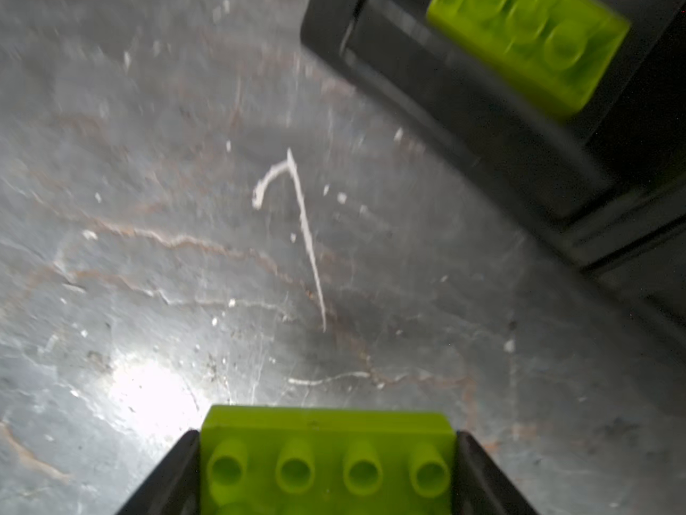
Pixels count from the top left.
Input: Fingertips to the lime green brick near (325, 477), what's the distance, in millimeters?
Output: 11 mm
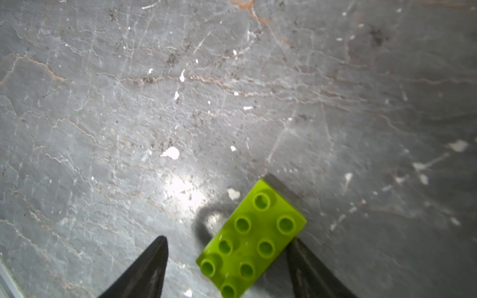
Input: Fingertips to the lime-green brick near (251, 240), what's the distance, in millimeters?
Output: 15 mm
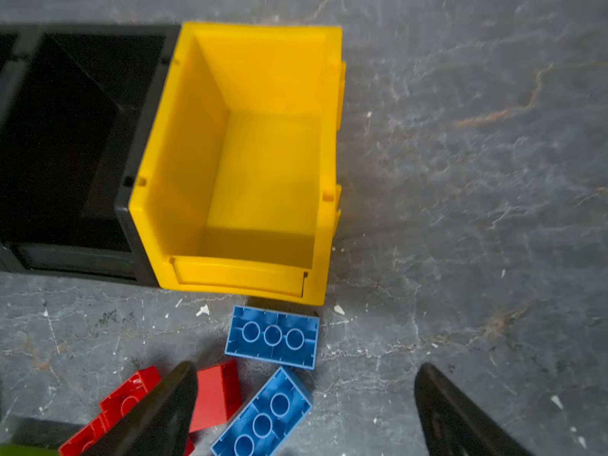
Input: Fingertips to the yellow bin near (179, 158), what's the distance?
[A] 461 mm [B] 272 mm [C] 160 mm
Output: C
